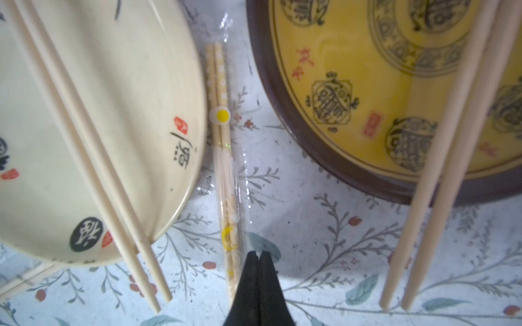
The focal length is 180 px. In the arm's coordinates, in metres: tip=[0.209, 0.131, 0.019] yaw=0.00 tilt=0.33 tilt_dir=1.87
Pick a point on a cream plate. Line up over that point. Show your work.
Cream plate: at (126, 48)
Where the gripper would land: (261, 251)
Gap right in the image ≈ -0.066 m
Gap up in the image ≈ 0.100 m
Image right, in the arm's axes = (cos(yaw), sin(yaw)) = (cos(0.00), sin(0.00)) = (1.000, 0.000)
Image up, in the arm's axes = (-sin(yaw), cos(yaw)) = (0.000, 1.000)
Move = gap right × image right + gap up × image up = -0.066 × (1.000, 0.000) + 0.100 × (0.000, 1.000) = (-0.066, 0.100) m
New position = tip + move = (0.209, 0.131) + (-0.066, 0.100) = (0.143, 0.231) m
Distance to move = √((-0.066)² + 0.100²) = 0.120 m
Lined up before the move (within 0.02 m)? 0.120 ≥ 0.02, so no
